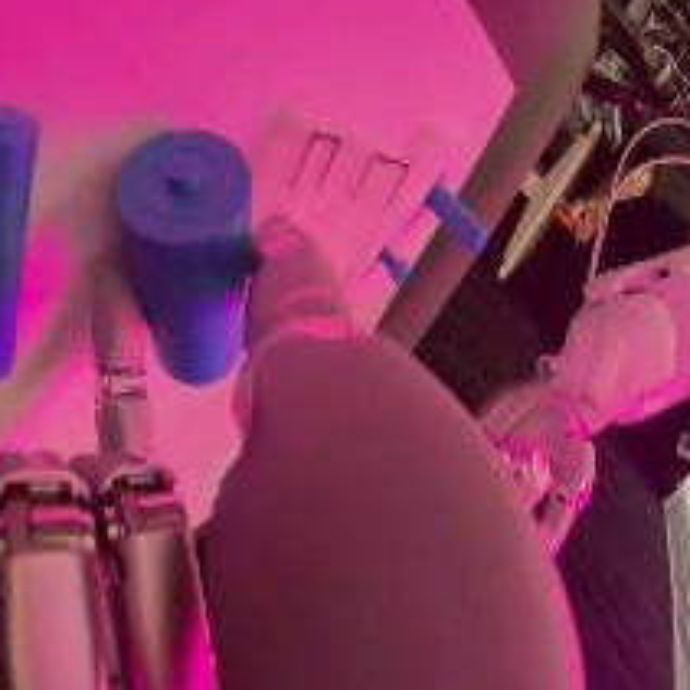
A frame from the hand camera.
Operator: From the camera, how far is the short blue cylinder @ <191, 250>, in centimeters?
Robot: 10.2
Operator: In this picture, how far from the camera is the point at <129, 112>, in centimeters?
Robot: 9.2
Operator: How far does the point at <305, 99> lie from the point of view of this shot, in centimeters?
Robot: 14.4
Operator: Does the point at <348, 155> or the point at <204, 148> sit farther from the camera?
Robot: point at <348, 155>
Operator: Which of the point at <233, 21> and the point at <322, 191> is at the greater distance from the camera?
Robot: point at <322, 191>
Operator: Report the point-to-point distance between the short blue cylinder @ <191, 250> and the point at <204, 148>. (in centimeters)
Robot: 2.5
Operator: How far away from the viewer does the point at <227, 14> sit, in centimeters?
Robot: 9.8
